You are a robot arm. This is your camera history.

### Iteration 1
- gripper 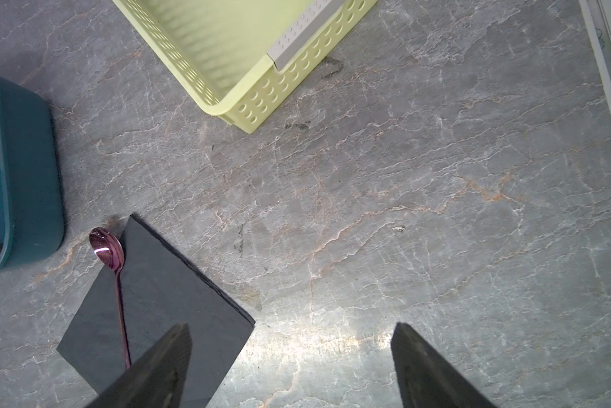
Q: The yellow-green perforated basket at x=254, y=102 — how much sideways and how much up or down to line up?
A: 3.0 cm to the left, then 6.0 cm up
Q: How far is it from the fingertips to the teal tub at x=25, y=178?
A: 37.8 cm
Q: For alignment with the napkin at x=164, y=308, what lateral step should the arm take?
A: 14.5 cm to the left
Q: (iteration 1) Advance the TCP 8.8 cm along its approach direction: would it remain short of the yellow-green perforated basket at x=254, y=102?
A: yes

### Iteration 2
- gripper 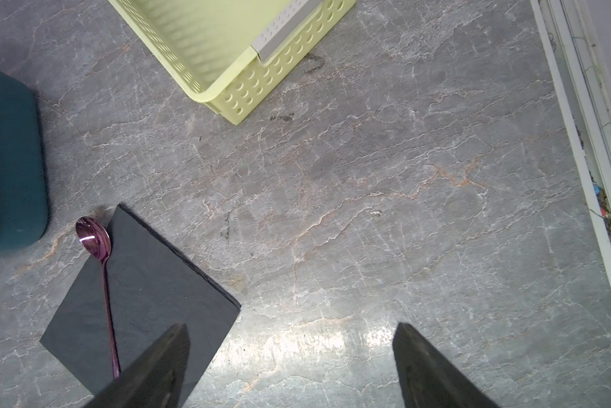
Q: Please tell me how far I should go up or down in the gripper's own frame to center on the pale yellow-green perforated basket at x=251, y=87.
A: 7.0 cm up
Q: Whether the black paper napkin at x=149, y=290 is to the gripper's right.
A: no

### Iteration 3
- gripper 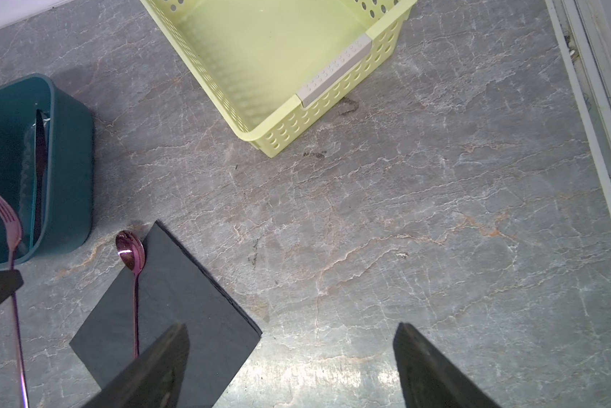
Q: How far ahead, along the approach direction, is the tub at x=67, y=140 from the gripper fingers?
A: 27.3 cm

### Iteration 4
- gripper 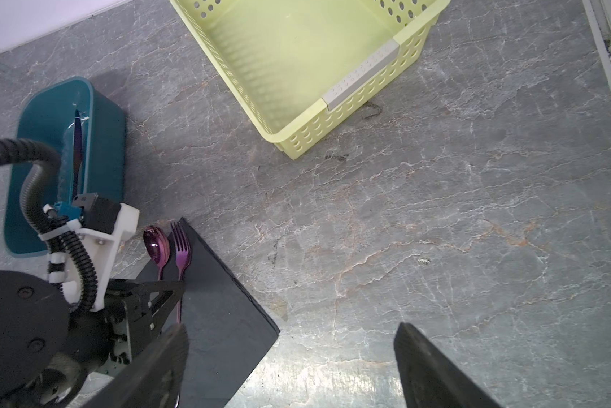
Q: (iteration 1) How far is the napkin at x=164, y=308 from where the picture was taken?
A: 28.5 cm
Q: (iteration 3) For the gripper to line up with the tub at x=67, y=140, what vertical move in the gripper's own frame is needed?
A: 0.4 cm up
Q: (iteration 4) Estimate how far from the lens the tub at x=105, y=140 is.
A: 36.1 cm
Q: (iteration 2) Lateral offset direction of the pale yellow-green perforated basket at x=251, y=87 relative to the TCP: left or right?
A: left
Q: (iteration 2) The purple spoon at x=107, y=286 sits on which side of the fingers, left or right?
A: left
